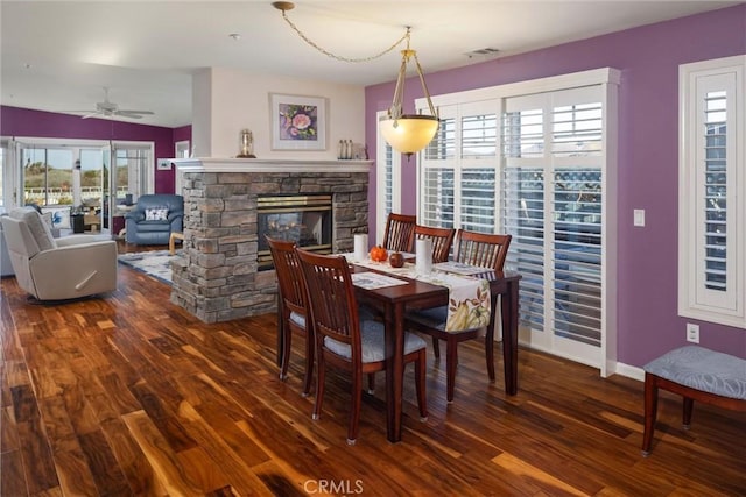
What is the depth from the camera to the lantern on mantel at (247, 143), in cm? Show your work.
Edge pixels: (246, 128), (246, 158)
Actual size across the line of sight ~ 28.9 cm
Size in the image = 158 - 128 = 30 px
Focal length ~ 550 px
Depth = focal length * actual size / size in the image = 550 * 28.9 / 30 = 529.8 cm
